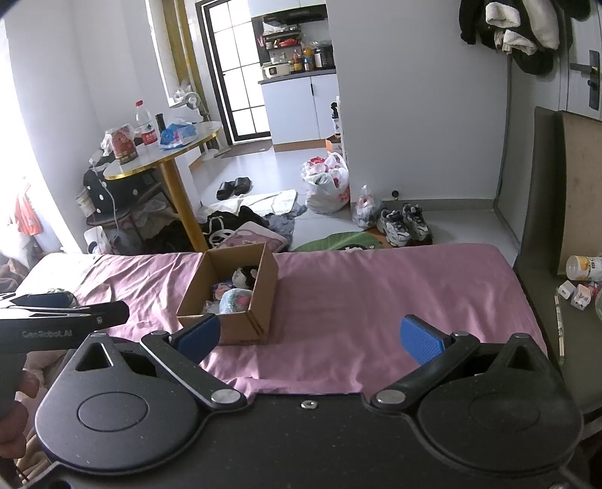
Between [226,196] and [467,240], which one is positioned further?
[226,196]

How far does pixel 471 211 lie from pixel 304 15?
7.105ft

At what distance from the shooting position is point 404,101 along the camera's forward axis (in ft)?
3.849

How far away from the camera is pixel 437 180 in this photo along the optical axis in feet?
4.623

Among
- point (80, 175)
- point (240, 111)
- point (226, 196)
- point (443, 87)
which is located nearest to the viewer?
point (443, 87)

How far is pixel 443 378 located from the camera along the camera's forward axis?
0.063 m

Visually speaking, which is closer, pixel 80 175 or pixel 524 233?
pixel 524 233

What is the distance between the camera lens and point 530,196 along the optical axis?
489 millimetres

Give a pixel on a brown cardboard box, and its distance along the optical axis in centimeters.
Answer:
[263, 286], 50.5 centimeters

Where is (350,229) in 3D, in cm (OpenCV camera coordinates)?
(21.5, -10.3, 147.4)

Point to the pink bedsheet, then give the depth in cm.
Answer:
(376, 293), 53.5 cm

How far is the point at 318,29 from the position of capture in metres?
2.147

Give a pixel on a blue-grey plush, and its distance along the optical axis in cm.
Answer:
(234, 300), 44.2 cm

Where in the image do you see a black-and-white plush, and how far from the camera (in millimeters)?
[245, 275], 577 millimeters

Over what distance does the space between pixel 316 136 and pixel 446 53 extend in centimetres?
165.2

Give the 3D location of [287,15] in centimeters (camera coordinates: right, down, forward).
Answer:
(-20.2, -208.4, 185.6)

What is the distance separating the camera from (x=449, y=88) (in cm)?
107.5

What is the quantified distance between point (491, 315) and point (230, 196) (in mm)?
1898

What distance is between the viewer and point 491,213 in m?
1.403

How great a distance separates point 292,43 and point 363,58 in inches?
64.80

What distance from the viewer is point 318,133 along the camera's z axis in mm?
2472
